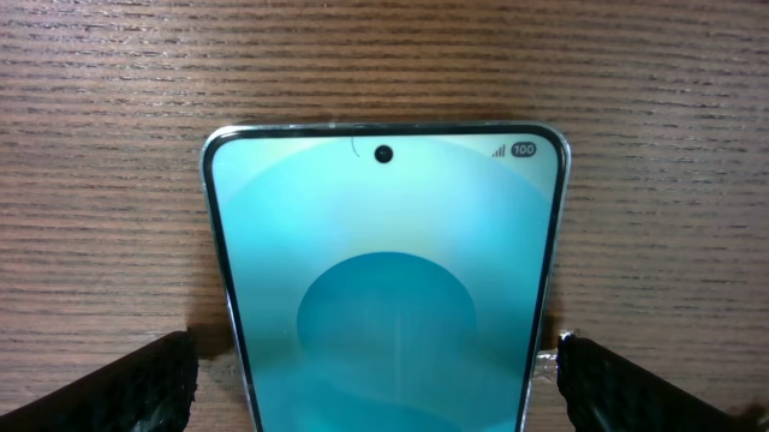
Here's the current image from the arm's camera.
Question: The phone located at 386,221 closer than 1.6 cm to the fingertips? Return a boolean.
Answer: false

